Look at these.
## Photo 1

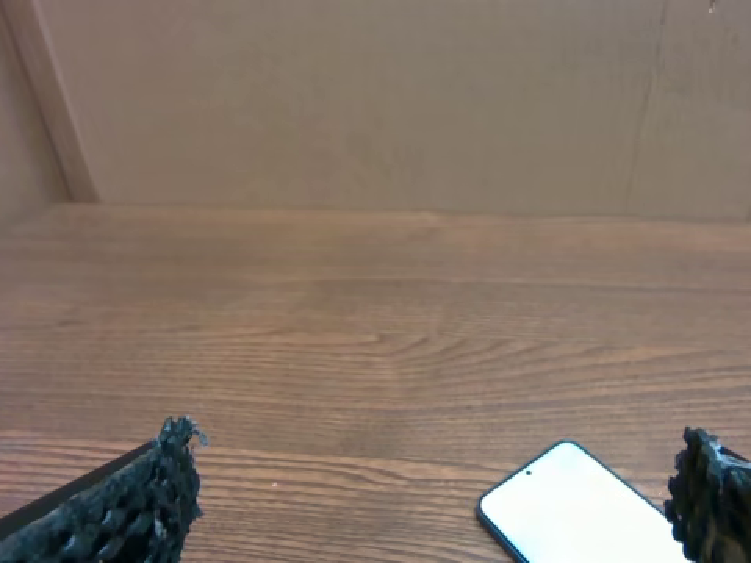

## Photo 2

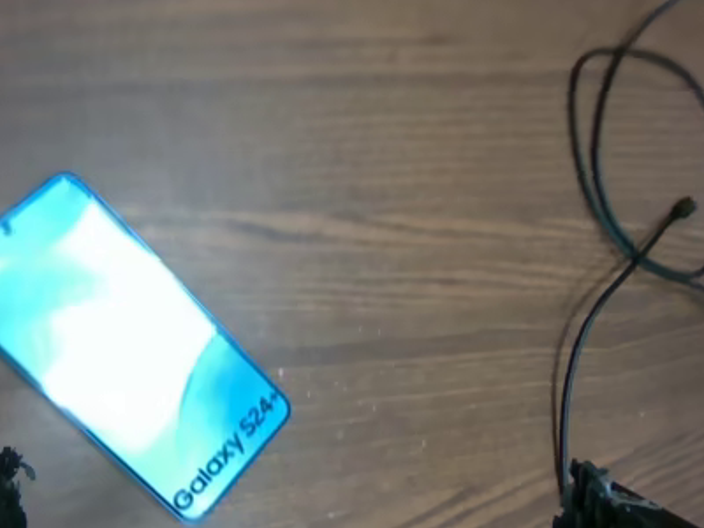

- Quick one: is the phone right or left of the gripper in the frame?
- Left.
